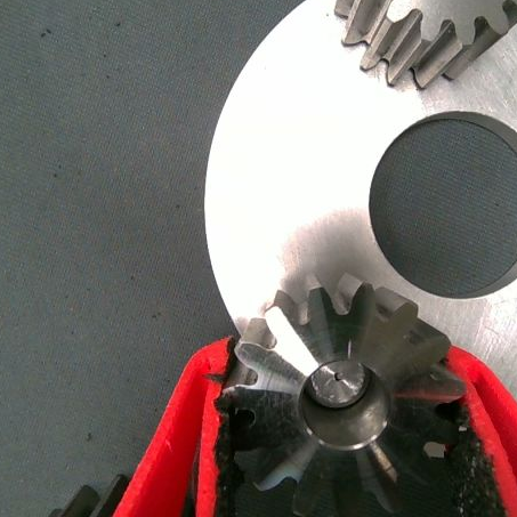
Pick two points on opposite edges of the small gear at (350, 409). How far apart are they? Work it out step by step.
Real size: about 4.1 cm
Endpoints: (257, 319), (424, 480)
Apparent size = sqrt((424 - 257)^2 + (480 - 319)^2) = 232 px
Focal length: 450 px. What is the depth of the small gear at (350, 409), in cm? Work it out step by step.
Distance = focal length * real size / apparent size = 450 * 4.1 / 232 = 8.0 cm
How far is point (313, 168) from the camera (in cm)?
12.1
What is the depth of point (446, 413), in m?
0.078
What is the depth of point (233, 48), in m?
0.124
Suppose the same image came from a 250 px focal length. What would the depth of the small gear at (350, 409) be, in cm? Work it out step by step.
Distance = focal length * real size / apparent size = 250 * 4.1 / 232 = 4.4 cm
